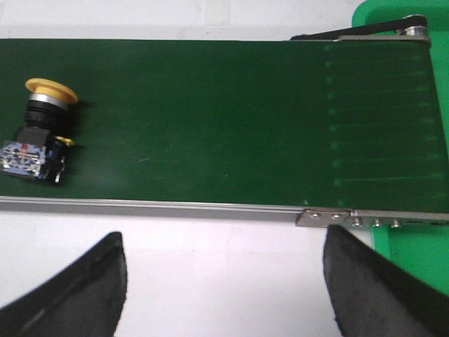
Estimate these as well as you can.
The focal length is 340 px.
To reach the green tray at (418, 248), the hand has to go right.
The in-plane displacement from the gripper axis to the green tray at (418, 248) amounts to 17.0 cm right and 11.1 cm down.
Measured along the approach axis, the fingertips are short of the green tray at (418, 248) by 16.5 cm.
